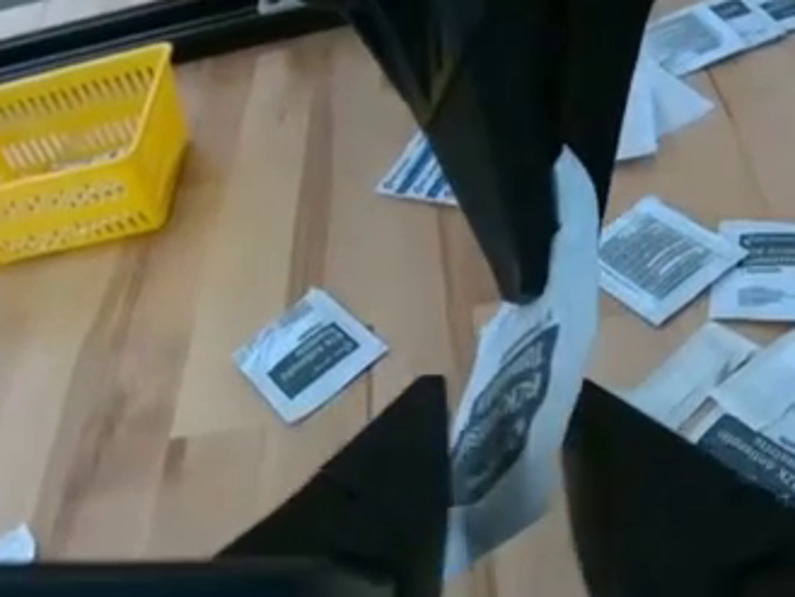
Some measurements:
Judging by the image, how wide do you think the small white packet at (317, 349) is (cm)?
5.0 cm

